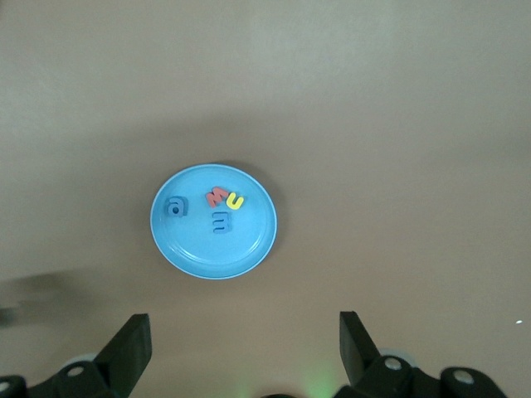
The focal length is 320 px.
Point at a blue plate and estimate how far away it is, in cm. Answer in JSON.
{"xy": [212, 213], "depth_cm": 51.6}
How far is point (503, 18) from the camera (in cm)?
43.4
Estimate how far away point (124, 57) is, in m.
0.440
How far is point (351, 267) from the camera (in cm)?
56.2
